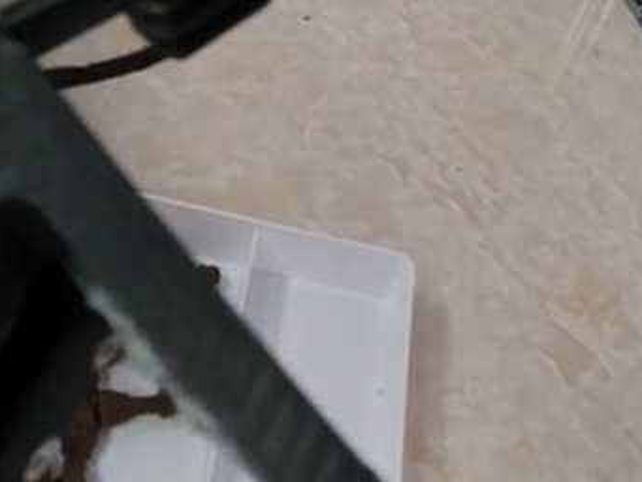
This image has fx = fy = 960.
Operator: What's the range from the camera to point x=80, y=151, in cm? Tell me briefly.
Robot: From the lens, point x=80, y=151 is about 10.3 cm away.
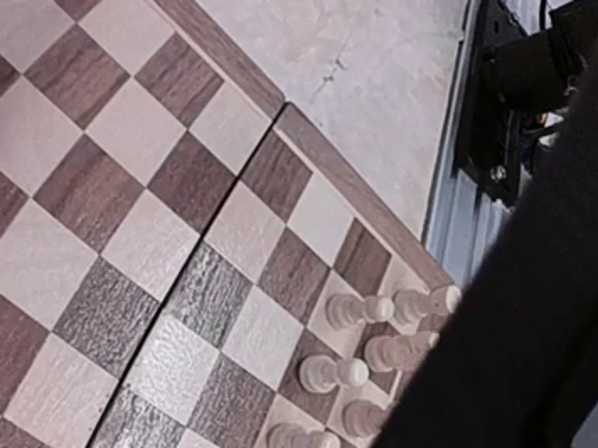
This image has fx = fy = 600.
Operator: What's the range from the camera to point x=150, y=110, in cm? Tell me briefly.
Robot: From the lens, point x=150, y=110 is about 21.6 cm away.
